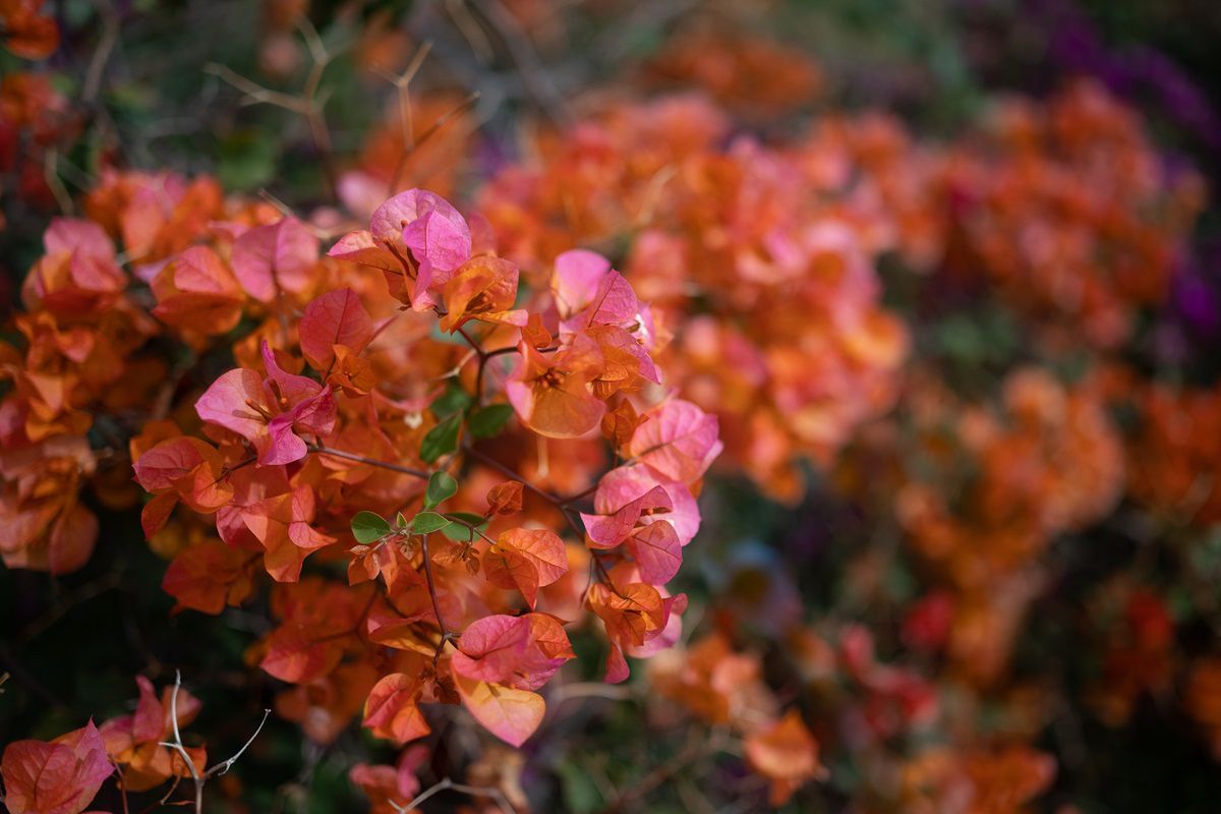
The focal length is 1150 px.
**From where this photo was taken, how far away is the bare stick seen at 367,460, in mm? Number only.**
385

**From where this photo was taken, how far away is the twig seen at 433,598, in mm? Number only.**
365

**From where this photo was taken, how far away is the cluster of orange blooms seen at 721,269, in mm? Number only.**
613

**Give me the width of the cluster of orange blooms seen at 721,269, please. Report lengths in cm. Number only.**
15.5

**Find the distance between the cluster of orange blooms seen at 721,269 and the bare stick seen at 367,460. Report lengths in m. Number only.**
0.283

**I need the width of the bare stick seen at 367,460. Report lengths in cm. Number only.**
0.2

